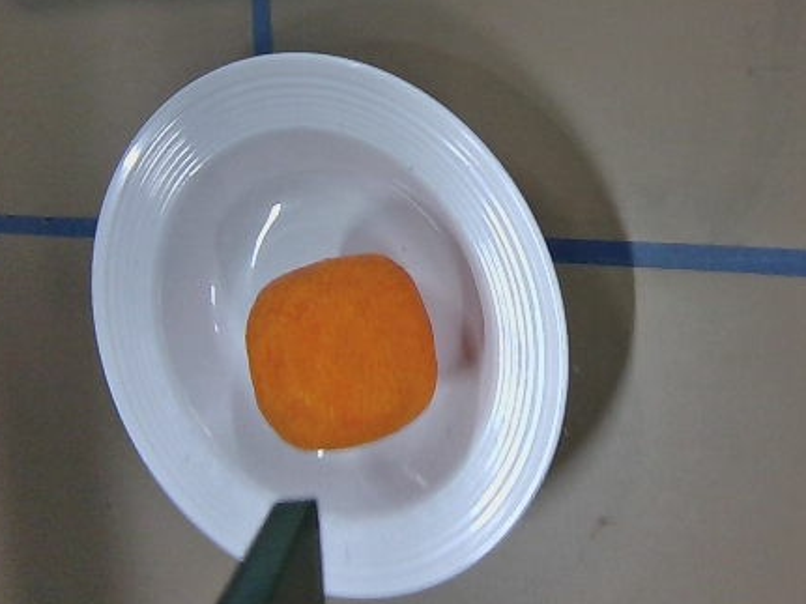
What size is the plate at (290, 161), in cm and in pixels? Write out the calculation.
Physical size ≈ 22.1 cm
Opposite edges: (206, 75), (455, 574)
Size in the image = √((455 - 206)² + (574 - 75)²) = 558 px
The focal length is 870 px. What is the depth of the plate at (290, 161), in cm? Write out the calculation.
Distance from the camera = focal length × physical size / size in the image = 870 × 22.1 / 558 = 34.5 cm
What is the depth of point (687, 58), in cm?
31.3
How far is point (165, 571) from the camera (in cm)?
44.2
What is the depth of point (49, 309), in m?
0.45
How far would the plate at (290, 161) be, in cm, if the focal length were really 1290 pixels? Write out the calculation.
Distance from the camera = focal length × physical size / size in the image = 1290 × 22.1 / 558 = 51.1 cm
